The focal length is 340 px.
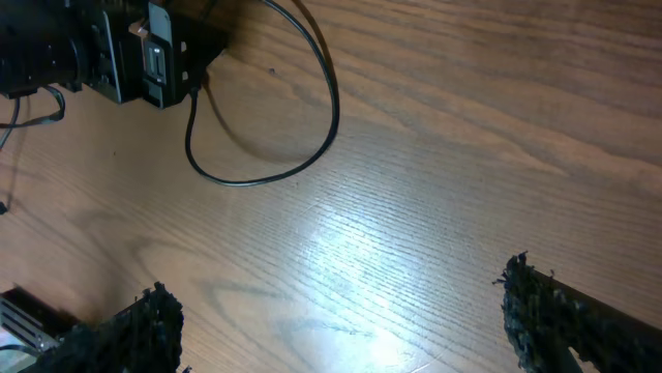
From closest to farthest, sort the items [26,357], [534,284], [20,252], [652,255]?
1. [534,284]
2. [652,255]
3. [26,357]
4. [20,252]

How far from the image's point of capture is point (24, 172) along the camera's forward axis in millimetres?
450

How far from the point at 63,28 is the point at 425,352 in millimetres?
355

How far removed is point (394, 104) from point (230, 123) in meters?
0.152

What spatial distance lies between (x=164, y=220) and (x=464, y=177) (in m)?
0.308

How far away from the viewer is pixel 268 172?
0.306 metres

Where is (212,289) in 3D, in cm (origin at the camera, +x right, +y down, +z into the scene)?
(-12.4, 11.3, 36.2)

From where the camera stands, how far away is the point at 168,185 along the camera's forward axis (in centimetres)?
35.6

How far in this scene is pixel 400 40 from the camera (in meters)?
0.242

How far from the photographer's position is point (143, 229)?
384mm

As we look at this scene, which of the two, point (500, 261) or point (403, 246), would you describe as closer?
point (500, 261)

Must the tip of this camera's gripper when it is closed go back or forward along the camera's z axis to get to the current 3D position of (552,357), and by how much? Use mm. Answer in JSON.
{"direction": "back", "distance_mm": 28}

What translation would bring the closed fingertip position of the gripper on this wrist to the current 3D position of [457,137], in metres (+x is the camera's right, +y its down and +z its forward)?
(0.093, -0.069, 0.146)

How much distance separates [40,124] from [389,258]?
454 mm

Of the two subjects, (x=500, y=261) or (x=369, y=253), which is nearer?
(x=500, y=261)

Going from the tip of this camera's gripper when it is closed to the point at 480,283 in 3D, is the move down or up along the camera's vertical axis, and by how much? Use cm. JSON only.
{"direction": "down", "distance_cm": 4.0}

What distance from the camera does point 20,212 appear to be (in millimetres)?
472

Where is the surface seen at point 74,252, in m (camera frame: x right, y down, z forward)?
(-0.336, 0.090, 0.442)

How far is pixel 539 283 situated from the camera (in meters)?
0.084

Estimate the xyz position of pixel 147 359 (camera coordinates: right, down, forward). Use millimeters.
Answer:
(-46, 44, 84)

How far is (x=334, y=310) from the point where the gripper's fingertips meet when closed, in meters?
0.228

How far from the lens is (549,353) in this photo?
6.8 cm

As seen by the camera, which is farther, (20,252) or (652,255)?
(20,252)

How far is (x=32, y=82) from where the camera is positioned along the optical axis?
207 mm

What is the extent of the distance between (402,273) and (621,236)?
0.483 ft

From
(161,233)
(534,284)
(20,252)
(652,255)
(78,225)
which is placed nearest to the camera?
(534,284)

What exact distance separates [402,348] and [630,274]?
17.3 centimetres
